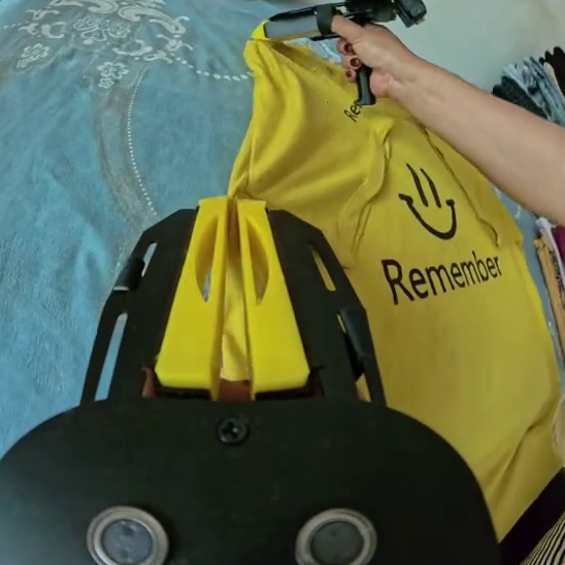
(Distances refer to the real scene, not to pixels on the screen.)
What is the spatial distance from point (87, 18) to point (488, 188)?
85.7 centimetres

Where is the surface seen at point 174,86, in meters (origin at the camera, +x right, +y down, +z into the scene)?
(-0.126, -0.232, 0.275)

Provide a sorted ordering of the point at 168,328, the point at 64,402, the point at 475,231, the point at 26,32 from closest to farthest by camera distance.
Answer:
the point at 168,328
the point at 64,402
the point at 26,32
the point at 475,231

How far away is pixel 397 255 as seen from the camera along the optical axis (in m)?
0.337

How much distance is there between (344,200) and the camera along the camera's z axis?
12.90 inches

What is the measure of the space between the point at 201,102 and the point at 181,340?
1.039 feet

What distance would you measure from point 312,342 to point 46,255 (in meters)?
0.202

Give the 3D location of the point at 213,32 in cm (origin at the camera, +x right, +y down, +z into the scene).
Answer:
(-10.3, -41.0, 35.0)

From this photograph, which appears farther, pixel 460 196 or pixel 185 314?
pixel 460 196

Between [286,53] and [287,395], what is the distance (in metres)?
0.494

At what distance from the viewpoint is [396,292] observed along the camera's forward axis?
31.5 centimetres

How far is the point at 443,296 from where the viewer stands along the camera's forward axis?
0.353 metres

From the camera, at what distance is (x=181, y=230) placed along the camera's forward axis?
0.098 metres

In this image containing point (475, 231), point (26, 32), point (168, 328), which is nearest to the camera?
point (168, 328)

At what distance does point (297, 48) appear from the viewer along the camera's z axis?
393 mm

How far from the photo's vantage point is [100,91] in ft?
0.742

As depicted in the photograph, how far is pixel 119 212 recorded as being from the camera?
0.204 metres

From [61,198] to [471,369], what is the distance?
48.7 cm

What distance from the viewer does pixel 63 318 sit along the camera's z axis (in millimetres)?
164

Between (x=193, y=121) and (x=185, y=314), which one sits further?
(x=193, y=121)

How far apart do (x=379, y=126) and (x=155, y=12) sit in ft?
1.441

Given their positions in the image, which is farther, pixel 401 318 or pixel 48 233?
pixel 401 318

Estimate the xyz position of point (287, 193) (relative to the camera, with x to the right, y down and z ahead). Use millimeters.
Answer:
(6, -89, 286)
